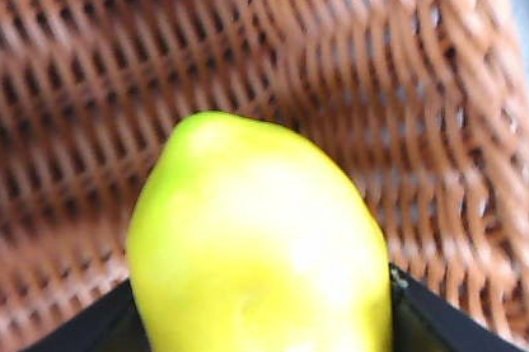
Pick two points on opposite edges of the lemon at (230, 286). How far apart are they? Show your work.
True size ≈ 4.9 cm
Edges: (134, 294), (388, 274)
Apparent size = √((388 − 134)² + (294 − 274)²) = 255 px
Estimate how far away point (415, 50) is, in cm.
12.5
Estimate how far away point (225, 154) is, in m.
0.109
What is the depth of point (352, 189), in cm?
11.7
